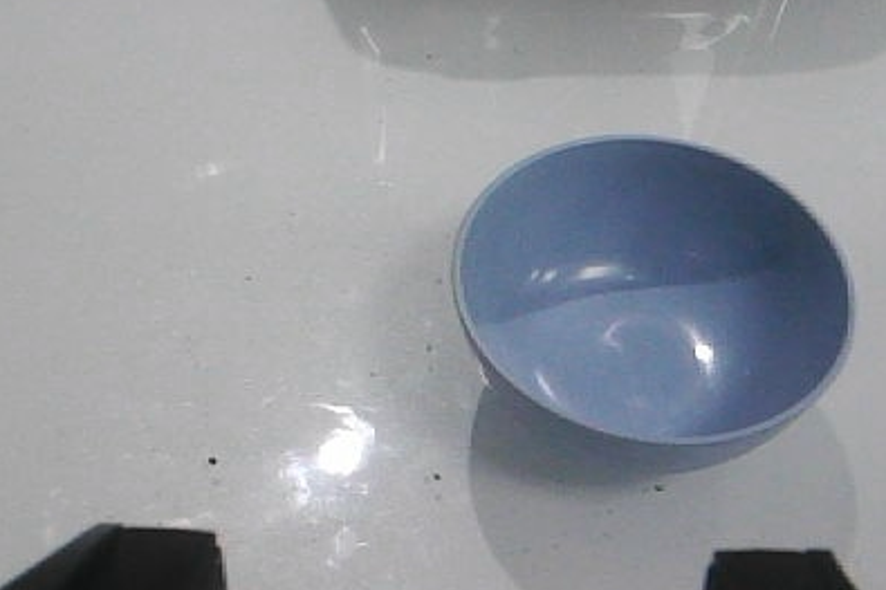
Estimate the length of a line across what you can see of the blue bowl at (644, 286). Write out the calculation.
True size: about 13.2 cm
Edges: (462, 228), (841, 354)
Size in pixels = sqrt((841 - 462)^2 + (354 - 228)^2) = 399 px
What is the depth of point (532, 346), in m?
0.41
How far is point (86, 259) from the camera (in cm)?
43.5
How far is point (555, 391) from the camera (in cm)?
40.4
